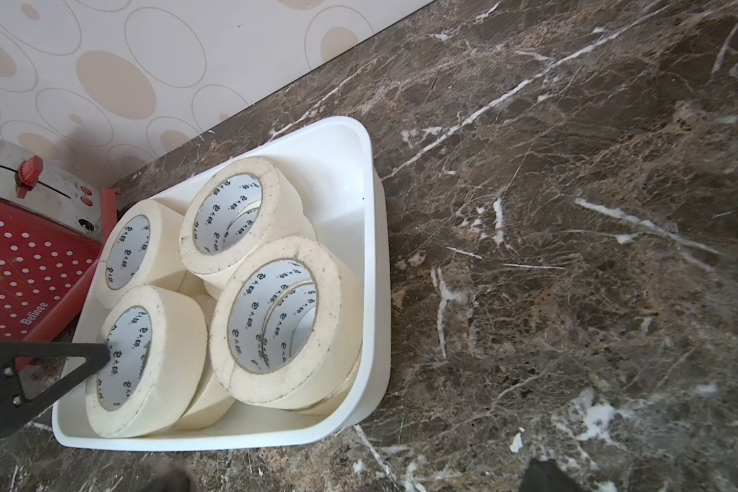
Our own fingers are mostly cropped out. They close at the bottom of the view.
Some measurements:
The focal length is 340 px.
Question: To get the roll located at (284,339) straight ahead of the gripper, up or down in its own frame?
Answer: Down.

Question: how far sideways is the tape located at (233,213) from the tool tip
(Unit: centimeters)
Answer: Left 13.4 centimeters.

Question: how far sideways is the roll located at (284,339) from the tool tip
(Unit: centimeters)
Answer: Left 6.9 centimeters.

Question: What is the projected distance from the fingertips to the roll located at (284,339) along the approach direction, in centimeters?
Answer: 19.4 centimeters.

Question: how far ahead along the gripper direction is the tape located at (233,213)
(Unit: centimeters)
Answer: 28.8 centimeters.

